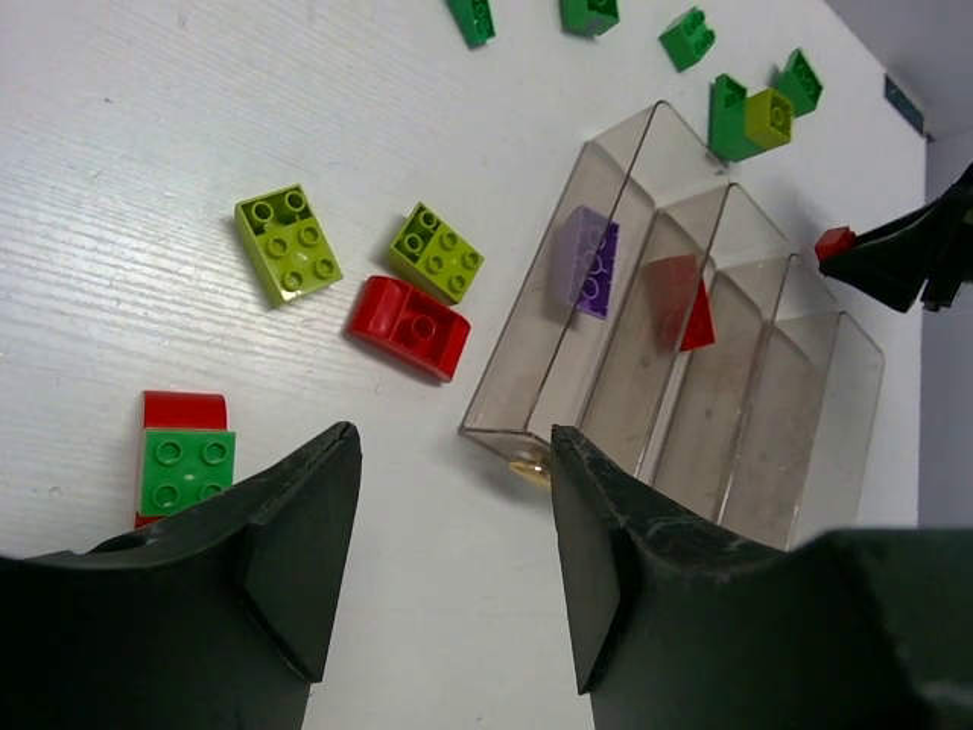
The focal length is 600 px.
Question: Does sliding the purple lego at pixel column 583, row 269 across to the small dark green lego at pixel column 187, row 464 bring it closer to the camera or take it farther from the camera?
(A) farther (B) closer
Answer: B

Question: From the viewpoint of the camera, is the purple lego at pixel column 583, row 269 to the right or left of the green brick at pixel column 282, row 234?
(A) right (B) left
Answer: A

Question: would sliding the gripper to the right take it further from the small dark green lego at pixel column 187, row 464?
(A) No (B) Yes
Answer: B

